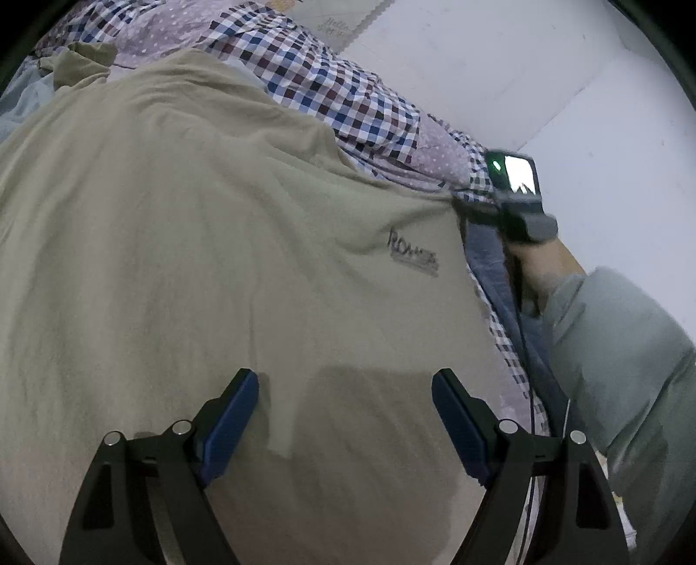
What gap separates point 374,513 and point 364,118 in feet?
2.50

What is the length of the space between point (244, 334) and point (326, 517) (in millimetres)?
112

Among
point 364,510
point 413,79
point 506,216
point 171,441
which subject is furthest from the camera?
point 413,79

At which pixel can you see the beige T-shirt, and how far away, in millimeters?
[209, 243], 145 millimeters

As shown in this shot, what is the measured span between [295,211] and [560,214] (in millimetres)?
1331

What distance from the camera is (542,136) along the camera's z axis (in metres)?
1.01

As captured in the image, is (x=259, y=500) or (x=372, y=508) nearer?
(x=259, y=500)

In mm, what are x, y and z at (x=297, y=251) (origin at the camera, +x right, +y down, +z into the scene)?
(-33, -36, 189)

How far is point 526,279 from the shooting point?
0.29 meters

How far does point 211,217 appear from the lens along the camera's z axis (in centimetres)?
14.8

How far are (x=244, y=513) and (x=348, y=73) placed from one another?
83.8 centimetres

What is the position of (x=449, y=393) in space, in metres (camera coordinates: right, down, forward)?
(0.042, 0.036, 0.095)

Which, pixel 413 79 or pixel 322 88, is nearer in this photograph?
pixel 322 88

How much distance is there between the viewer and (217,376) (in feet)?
0.40

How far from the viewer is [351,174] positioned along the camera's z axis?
0.28 m

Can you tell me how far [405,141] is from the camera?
648 millimetres

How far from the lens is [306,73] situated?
18.22 inches

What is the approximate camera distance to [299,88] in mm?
492
